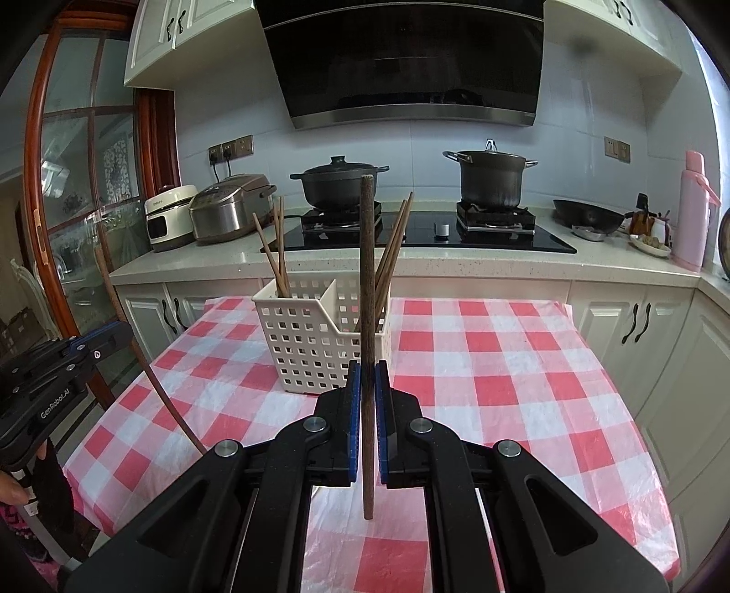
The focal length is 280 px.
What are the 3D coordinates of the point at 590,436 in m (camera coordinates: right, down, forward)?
(0.272, 0.164, 0.231)

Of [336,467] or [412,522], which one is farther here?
[412,522]

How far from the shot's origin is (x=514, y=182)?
2.140ft

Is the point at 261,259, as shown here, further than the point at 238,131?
No

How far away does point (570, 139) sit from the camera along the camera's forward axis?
0.796m

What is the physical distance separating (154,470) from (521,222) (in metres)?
0.935

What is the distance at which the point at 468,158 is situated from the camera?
0.662 m

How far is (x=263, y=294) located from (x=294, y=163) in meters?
0.956

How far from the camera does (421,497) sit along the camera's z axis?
8.66 inches

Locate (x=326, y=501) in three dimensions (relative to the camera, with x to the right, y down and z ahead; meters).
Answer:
(-0.039, 0.194, 0.222)

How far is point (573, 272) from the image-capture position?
49.0cm

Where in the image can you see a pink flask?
(691, 210)

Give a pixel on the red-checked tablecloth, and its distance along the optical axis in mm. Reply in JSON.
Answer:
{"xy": [479, 365], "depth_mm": 387}

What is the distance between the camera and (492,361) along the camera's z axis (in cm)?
39.1

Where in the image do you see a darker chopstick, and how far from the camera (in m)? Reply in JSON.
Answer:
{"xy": [367, 256], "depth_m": 0.113}

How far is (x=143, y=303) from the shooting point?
0.789 meters

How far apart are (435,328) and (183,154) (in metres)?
1.468

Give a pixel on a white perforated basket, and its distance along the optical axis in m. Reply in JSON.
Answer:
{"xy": [310, 338], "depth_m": 0.315}

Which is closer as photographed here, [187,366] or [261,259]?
[187,366]

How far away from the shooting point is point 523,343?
418 millimetres

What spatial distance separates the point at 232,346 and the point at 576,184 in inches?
52.97
